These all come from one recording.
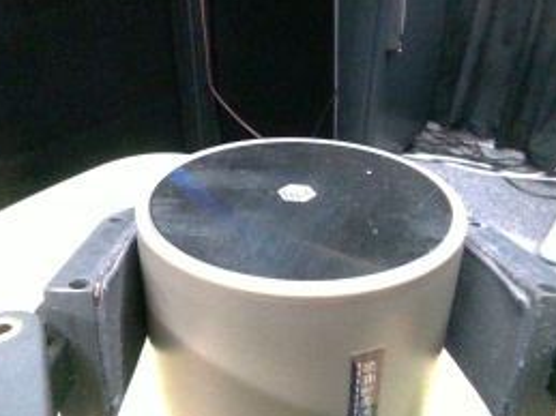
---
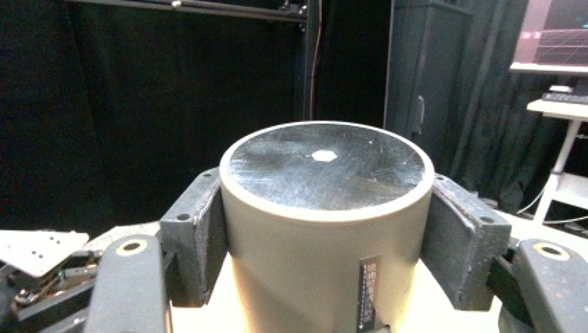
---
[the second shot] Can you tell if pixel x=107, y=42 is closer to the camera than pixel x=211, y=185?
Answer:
No
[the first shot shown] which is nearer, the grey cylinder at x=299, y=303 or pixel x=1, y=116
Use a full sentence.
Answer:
Between the grey cylinder at x=299, y=303 and pixel x=1, y=116, the one more in the foreground is the grey cylinder at x=299, y=303.
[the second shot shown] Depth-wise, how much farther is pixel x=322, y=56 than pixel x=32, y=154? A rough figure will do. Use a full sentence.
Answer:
The difference in camera distance, pixel x=322, y=56 minus pixel x=32, y=154, is 0.51 m.
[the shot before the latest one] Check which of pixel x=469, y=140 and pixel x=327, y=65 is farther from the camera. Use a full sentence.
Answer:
Comparing how far pixel x=469, y=140 and pixel x=327, y=65 are from the camera, the farther is pixel x=469, y=140.
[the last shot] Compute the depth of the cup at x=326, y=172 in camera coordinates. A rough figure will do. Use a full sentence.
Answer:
The distance between the lens and the cup at x=326, y=172 is 0.08 m.
